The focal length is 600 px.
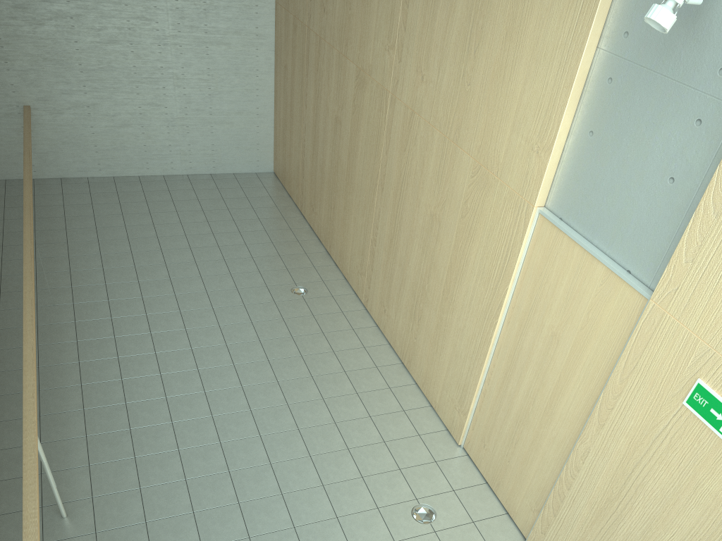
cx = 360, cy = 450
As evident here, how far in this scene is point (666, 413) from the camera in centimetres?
298

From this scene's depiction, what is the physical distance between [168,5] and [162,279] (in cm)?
344

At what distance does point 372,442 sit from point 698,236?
9.33 feet

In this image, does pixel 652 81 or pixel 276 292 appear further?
pixel 276 292

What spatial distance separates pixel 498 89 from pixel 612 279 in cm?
152

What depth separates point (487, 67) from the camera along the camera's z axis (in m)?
3.79

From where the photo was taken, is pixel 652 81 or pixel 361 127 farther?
pixel 361 127

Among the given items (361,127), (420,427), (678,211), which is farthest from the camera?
(361,127)

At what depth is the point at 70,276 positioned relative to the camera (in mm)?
6219

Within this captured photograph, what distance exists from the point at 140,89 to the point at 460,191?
5.38 m

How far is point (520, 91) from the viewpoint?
3541 mm

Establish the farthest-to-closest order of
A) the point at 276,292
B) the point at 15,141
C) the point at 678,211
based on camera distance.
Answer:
the point at 15,141 > the point at 276,292 > the point at 678,211

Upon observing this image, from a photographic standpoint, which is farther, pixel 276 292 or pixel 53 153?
pixel 53 153

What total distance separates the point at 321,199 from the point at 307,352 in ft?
7.92

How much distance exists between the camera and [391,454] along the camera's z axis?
488 centimetres

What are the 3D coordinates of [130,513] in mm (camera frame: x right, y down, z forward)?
(-1606, 449, 4180)

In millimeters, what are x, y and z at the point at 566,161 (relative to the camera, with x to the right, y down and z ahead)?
(1166, -1636, 3400)

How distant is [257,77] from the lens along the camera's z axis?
785 centimetres

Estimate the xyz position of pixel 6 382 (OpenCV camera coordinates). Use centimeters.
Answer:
(-295, -56, 498)

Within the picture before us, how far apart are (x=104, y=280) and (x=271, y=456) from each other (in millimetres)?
3066

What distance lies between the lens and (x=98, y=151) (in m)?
7.78

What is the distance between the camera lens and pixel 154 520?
164 inches

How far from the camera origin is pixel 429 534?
4.35m
